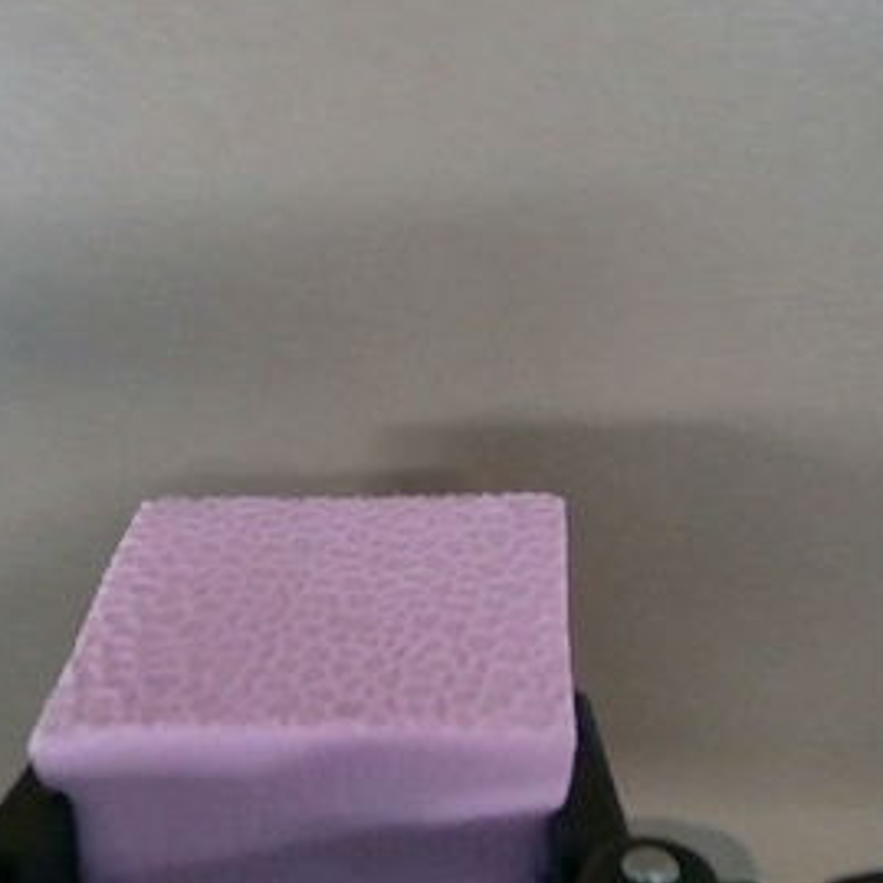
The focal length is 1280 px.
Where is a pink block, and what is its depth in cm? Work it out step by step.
Pixel: (306, 730)
Edge pixels: (44, 781), (566, 781)
Apparent span = 566 - 44 = 522 px
True span ≈ 5.3 cm
Depth = focal length * true span / apparent span = 1280 * 5.3 / 522 = 13.0 cm
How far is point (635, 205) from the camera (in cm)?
21.2
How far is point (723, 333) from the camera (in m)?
0.213
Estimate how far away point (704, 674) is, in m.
0.224
